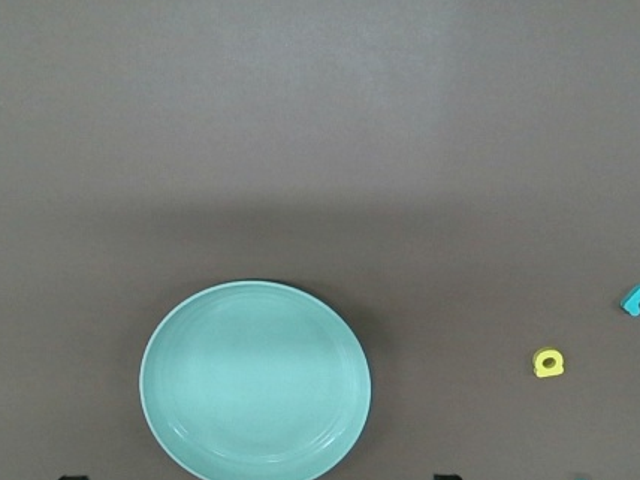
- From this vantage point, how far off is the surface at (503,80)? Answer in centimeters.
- Approximately 47 cm
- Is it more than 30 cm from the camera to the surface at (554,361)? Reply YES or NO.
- YES
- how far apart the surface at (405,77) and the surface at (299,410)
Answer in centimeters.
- Approximately 30 cm
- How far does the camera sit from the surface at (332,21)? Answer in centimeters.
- Approximately 45 cm
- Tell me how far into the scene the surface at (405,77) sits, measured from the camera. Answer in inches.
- Approximately 18 in
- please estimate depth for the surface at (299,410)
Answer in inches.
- Approximately 20 in
